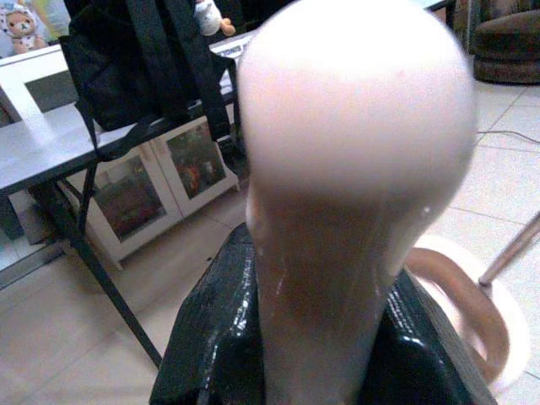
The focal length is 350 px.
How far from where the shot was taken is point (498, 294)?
1.550ft

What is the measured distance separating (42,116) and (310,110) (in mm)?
1220

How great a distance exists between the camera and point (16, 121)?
3.453ft

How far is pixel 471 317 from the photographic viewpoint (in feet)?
1.683

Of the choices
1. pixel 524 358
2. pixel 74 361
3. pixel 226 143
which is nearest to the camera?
pixel 524 358

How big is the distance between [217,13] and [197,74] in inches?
7.94

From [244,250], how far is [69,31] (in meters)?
0.679

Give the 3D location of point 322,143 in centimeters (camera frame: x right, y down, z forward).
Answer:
(0.7, -0.9, 5.1)

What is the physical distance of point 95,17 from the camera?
1.779 ft

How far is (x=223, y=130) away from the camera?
65.4 centimetres

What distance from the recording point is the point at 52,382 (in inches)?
38.92

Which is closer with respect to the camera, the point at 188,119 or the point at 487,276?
the point at 487,276

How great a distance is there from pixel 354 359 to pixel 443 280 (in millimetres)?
552

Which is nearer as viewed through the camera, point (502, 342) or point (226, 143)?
point (502, 342)

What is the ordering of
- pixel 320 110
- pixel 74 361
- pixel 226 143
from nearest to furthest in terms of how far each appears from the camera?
pixel 320 110
pixel 226 143
pixel 74 361

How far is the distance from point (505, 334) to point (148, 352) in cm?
73.1

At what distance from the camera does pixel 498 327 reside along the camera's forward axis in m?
0.467

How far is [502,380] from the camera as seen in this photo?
432mm

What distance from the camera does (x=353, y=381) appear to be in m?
0.061

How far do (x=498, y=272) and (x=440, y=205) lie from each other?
0.488 meters

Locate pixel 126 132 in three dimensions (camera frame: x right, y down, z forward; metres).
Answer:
(-0.270, -0.130, 0.633)

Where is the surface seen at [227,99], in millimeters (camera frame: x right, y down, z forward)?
(-94, -216, 716)
